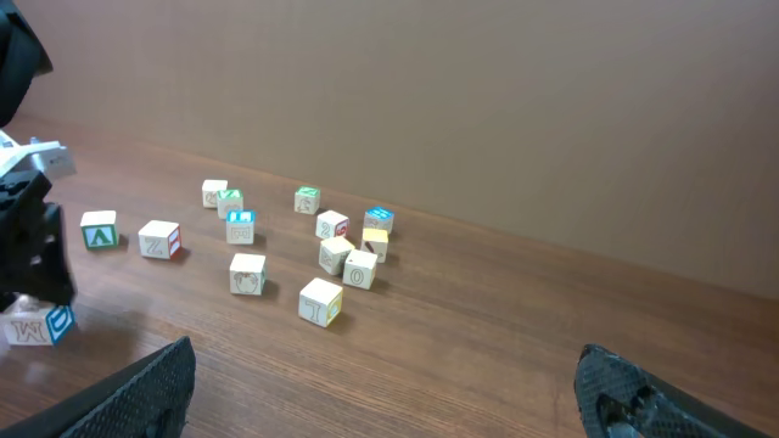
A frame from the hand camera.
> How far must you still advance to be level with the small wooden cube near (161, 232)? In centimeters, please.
29.9
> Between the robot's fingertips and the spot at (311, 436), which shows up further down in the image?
the spot at (311, 436)
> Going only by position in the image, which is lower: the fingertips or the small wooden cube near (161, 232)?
the fingertips
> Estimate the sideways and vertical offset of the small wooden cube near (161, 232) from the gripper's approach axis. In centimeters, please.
left by 24.1, down by 11.7
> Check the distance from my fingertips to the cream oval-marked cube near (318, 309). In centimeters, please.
27.6
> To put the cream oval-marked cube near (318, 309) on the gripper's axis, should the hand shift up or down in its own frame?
down
